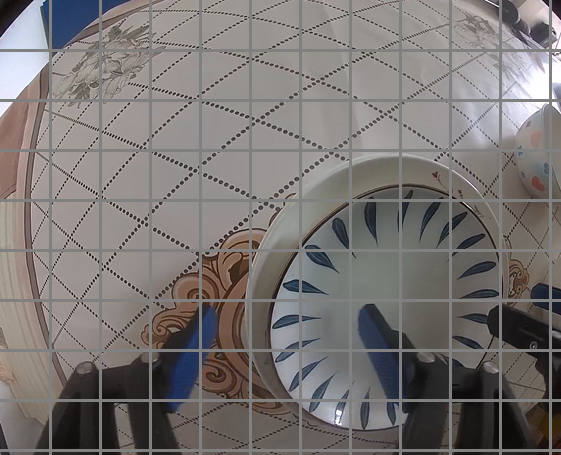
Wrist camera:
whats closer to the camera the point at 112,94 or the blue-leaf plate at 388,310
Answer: the blue-leaf plate at 388,310
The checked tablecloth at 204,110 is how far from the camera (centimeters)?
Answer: around 18.4 centimeters
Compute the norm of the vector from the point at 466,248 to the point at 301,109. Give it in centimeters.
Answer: around 16.8 centimeters
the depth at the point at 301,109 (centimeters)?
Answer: around 18.1 centimeters
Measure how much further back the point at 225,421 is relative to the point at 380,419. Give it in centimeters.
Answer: around 4.6 centimeters
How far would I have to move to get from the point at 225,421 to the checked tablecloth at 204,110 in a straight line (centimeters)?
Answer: around 28.8 centimeters
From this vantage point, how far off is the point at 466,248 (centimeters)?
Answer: around 14.5 centimeters
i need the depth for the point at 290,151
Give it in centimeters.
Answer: around 18.1 centimeters
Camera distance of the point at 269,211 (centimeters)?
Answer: around 18.1 centimeters
